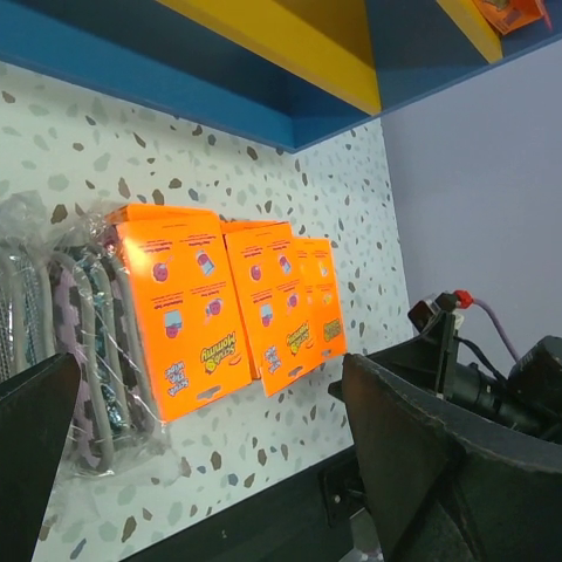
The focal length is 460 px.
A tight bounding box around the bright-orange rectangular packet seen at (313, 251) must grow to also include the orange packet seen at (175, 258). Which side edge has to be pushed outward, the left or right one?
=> left
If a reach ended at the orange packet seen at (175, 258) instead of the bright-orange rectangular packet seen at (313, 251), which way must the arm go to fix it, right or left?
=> right
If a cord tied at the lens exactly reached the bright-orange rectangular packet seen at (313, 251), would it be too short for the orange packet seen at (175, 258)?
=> no
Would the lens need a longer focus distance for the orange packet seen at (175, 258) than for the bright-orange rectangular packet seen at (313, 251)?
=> no
